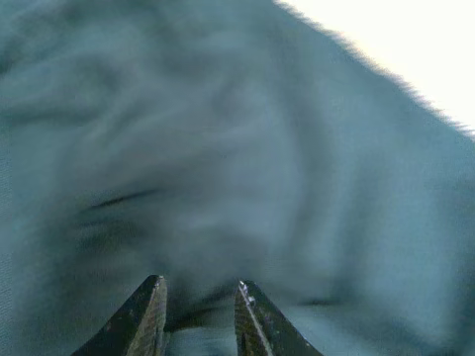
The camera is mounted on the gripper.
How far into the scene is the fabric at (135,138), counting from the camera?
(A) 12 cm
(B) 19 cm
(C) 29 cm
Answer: B
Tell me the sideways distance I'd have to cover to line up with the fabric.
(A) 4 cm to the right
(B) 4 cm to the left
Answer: B
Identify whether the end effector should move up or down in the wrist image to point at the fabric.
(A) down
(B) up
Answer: B
